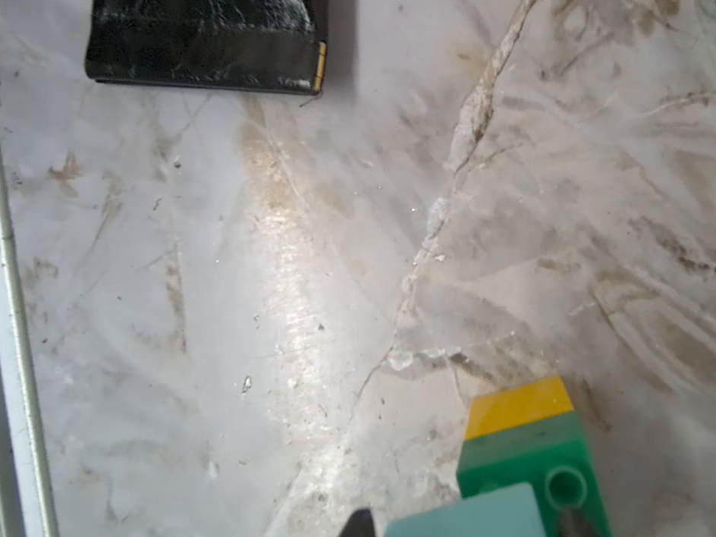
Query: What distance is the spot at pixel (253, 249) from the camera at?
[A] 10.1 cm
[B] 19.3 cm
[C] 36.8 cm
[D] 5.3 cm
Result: B
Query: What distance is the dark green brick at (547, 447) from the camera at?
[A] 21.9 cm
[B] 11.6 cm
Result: B
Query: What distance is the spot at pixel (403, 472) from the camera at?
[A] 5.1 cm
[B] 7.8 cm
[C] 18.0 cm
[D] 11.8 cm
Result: C
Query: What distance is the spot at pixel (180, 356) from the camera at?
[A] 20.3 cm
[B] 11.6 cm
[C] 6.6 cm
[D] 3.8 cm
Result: A
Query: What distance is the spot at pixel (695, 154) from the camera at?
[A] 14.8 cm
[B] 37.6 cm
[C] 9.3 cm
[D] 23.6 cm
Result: A
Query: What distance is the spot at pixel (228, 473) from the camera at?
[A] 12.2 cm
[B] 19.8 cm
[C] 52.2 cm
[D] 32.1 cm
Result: B
